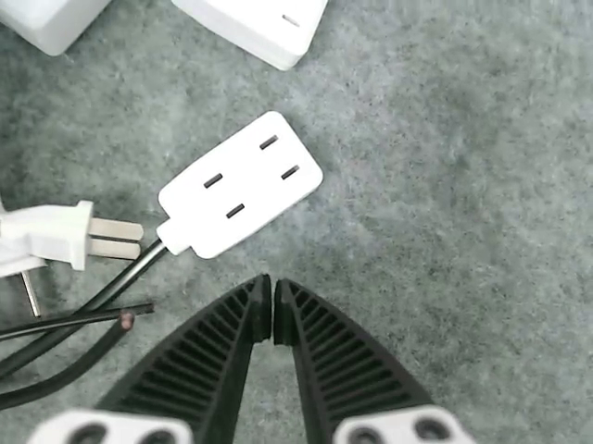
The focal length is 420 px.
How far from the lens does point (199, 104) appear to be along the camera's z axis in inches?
6.16

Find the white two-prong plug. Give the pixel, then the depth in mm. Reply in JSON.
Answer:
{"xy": [57, 238], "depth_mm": 128}

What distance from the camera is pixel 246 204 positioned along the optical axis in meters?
0.140

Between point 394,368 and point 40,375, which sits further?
point 40,375

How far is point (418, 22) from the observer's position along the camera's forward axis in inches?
6.75

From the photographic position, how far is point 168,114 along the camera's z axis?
15.5 cm

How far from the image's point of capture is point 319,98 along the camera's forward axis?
6.43 inches

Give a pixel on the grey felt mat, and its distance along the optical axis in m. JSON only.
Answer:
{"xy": [445, 186], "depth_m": 0.168}

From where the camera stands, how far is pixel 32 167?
14.6cm

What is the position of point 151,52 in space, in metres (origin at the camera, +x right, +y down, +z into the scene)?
(-0.052, -0.061, 0.155)

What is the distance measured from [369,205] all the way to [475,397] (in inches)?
3.36

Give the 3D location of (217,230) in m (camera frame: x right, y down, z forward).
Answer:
(-0.025, 0.004, 0.139)

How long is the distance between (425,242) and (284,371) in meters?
0.073

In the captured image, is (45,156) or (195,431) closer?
(195,431)

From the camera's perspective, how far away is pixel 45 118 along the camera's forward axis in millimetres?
148

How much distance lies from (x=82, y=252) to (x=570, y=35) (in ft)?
0.691

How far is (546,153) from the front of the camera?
0.175 m

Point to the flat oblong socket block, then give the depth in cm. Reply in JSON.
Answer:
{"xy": [241, 186], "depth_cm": 14.0}

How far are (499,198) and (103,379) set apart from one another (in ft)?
0.538
